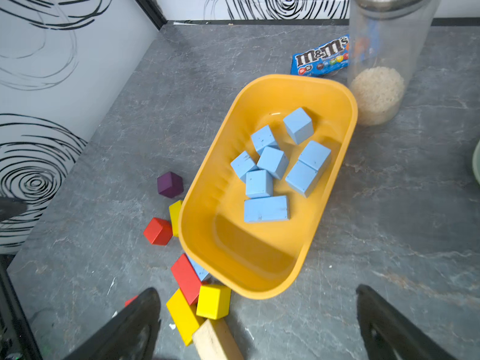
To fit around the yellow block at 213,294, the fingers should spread 38 millimeters.
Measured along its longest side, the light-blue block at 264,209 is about 62 millimeters.
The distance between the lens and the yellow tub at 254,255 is 272 millimeters.
